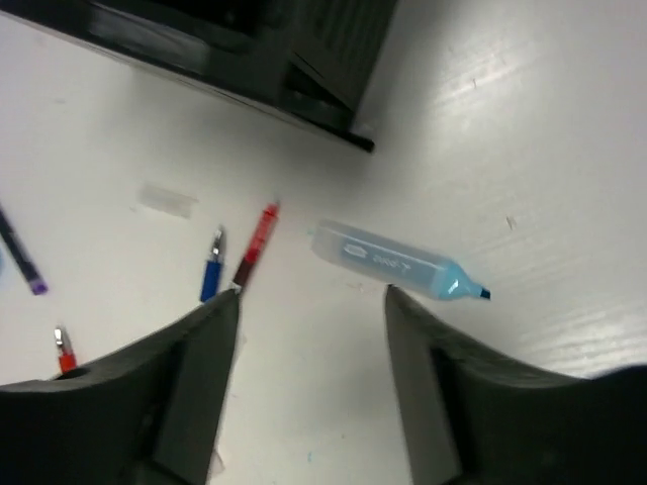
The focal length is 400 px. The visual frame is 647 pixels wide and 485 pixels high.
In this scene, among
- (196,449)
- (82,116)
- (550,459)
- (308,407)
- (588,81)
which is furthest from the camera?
(82,116)

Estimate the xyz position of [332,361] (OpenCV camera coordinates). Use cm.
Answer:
(0.4, 7.4, 25.6)

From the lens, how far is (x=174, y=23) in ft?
0.390

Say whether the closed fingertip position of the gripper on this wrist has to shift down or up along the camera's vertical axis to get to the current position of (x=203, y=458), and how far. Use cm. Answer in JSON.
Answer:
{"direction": "down", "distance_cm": 3.7}

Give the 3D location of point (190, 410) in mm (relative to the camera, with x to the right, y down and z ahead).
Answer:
(-32, 39, 95)

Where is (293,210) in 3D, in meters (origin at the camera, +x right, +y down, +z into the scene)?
(-0.020, -0.022, 0.253)

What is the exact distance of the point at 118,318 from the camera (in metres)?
0.308

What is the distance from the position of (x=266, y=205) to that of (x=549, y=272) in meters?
0.169

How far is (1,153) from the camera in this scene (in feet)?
1.077

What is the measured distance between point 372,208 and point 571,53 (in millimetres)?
128

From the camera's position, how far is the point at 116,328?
1.015ft

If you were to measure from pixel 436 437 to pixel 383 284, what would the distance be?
6.40 inches

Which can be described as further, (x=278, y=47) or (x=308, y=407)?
(x=308, y=407)

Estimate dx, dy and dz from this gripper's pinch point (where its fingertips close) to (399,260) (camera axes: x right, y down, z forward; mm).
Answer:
(47, -11, 76)

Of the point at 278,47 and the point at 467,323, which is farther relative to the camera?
the point at 467,323

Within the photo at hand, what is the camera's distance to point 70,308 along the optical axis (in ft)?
1.059

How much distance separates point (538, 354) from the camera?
21.7cm

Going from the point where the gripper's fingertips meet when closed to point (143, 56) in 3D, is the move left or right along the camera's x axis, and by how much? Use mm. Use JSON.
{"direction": "left", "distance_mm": 51}

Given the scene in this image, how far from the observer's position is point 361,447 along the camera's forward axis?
25.6 cm

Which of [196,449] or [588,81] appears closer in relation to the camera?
[196,449]

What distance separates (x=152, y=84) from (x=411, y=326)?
0.261 metres

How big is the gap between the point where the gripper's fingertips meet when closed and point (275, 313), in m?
0.122

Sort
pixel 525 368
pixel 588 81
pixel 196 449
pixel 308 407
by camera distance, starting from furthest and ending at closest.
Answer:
1. pixel 308 407
2. pixel 588 81
3. pixel 196 449
4. pixel 525 368

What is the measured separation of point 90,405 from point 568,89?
0.236 metres

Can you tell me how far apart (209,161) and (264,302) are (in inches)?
4.00

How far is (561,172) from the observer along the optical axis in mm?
205

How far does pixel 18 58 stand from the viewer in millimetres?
311
